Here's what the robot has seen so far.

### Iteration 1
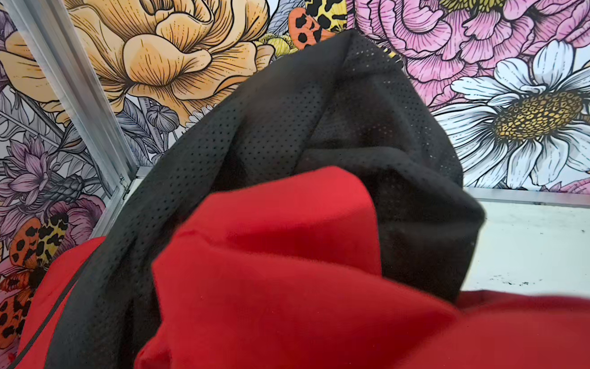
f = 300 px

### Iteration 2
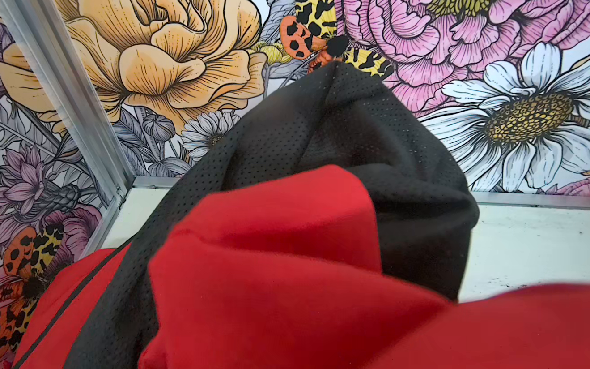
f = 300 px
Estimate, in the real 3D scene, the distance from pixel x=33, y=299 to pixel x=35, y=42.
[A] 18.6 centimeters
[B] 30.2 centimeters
[B] 30.2 centimeters
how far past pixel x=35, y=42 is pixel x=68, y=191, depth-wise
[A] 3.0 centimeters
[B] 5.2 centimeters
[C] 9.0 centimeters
[C] 9.0 centimeters
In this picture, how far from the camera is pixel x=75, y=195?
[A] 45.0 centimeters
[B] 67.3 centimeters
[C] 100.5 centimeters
[A] 45.0 centimeters
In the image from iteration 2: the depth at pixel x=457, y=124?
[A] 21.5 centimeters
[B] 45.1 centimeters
[B] 45.1 centimeters
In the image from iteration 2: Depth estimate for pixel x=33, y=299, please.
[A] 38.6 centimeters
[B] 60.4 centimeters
[A] 38.6 centimeters
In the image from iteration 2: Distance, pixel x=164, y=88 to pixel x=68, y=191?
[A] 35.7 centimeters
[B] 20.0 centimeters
[B] 20.0 centimeters
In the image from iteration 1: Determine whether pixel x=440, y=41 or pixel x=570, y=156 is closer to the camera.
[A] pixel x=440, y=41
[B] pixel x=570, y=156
[A] pixel x=440, y=41
